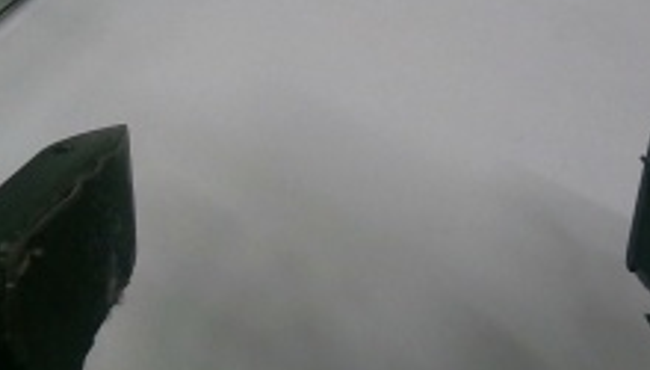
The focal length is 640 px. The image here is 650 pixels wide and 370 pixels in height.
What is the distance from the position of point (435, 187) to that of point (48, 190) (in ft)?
0.282

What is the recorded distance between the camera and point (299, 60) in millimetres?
157

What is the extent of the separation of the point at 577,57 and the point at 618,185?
38 millimetres

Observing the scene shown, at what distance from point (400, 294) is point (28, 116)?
92 millimetres

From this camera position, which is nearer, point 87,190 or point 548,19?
point 87,190

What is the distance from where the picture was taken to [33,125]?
0.143 m

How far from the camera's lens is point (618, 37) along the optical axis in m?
0.166

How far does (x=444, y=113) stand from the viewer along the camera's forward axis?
15.0 centimetres

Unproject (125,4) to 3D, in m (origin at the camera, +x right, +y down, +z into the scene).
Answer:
(-0.052, -0.048, 0.165)

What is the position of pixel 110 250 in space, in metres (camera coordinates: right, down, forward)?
(-0.027, 0.008, 0.083)

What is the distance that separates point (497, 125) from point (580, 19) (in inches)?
1.81

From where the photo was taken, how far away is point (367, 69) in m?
0.157

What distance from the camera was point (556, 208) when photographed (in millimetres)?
138

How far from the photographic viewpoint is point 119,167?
0.085 meters

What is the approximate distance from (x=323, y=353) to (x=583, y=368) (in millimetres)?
47

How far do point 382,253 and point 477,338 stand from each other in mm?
24

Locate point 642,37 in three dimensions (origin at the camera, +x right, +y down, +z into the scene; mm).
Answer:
(83, -39, 166)

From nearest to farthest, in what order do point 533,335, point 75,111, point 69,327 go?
point 69,327 → point 533,335 → point 75,111

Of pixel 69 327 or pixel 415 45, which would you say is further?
pixel 415 45

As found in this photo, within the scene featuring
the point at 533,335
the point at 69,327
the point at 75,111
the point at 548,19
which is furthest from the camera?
the point at 548,19

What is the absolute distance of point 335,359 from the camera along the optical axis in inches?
4.69

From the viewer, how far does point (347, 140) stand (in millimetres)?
145

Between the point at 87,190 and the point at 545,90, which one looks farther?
the point at 545,90
